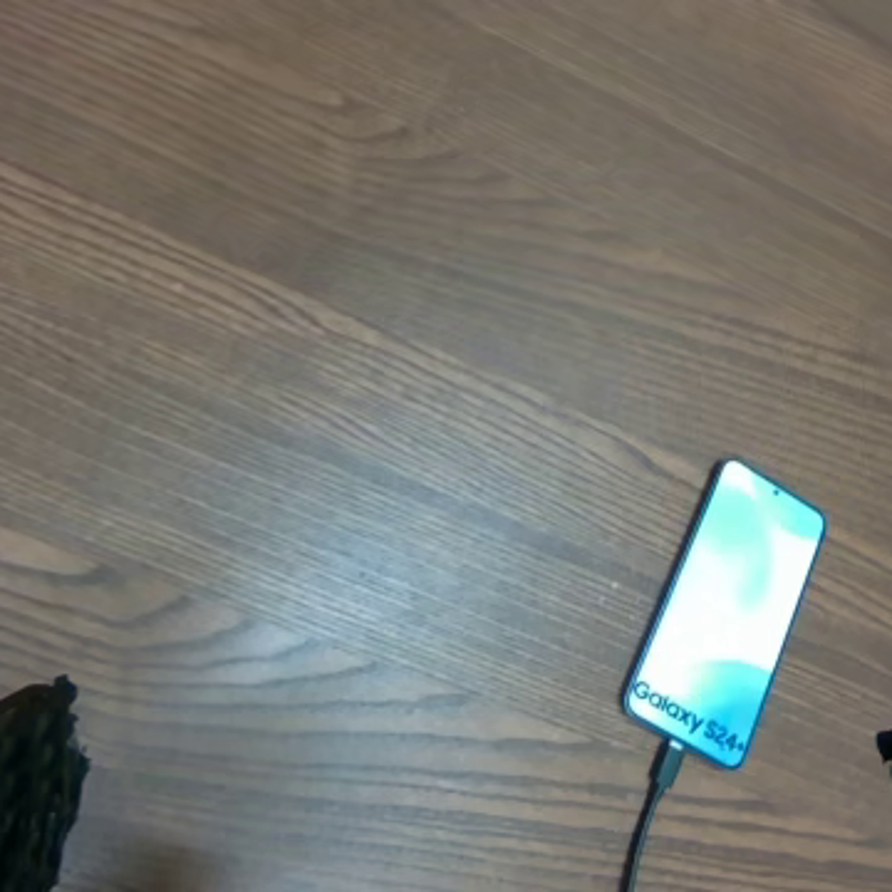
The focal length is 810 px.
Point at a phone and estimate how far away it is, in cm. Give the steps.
Pixel: (707, 660)
Edge pixels: (679, 740), (780, 487)
Size in pixels = sqrt((780 - 679)**2 + (740 - 487)**2) = 272 px
True size ~ 15.4 cm
Distance = focal length * true size / size in pixels = 810 * 15.4 / 272 = 45.9 cm
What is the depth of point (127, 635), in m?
0.362
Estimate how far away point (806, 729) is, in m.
0.447
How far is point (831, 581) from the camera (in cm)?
47.3
